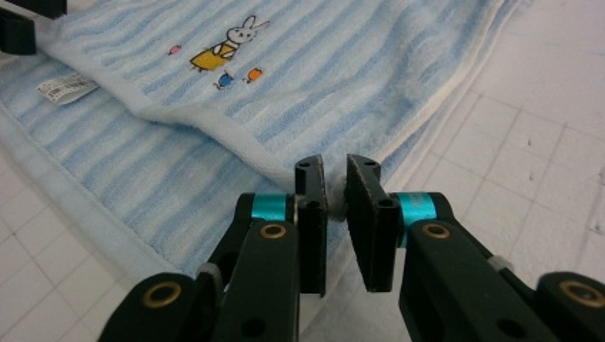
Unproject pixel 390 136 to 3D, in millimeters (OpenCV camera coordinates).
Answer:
(38, -15, 133)

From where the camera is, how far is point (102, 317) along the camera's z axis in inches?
4.52

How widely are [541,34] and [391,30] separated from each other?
0.09 m

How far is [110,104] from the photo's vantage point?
178mm

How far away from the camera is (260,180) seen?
0.424 ft

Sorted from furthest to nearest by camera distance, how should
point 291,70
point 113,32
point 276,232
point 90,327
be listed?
point 113,32 → point 291,70 → point 90,327 → point 276,232

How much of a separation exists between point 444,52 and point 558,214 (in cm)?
9.8

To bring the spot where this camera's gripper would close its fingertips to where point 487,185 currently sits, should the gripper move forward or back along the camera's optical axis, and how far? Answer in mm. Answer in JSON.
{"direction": "forward", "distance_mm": 20}

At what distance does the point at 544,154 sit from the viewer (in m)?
0.14

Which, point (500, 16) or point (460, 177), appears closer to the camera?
point (460, 177)

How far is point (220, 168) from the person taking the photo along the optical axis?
142 mm

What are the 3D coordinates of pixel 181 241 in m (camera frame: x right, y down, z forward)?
(-0.050, 0.030, 0.129)

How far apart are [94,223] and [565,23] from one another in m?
0.28

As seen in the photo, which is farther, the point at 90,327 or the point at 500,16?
the point at 500,16

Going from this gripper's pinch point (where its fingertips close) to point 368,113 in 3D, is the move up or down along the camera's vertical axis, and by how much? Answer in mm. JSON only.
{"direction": "up", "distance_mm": 34}

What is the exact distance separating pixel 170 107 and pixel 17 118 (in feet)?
0.31

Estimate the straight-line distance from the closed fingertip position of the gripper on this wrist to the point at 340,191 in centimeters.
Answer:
0.5

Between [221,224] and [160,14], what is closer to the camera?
[221,224]

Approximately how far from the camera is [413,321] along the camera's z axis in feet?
0.22

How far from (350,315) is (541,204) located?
3.55 inches

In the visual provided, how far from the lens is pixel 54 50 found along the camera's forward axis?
19.8 cm

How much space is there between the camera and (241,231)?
75mm

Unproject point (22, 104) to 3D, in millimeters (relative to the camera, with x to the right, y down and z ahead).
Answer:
(-167, -39, 184)

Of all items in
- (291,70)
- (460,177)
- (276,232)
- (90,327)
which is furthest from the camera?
(291,70)

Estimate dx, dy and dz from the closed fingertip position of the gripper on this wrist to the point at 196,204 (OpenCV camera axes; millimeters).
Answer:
(-56, 9, 25)

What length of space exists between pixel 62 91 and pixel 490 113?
0.24 meters

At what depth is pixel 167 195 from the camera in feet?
0.46
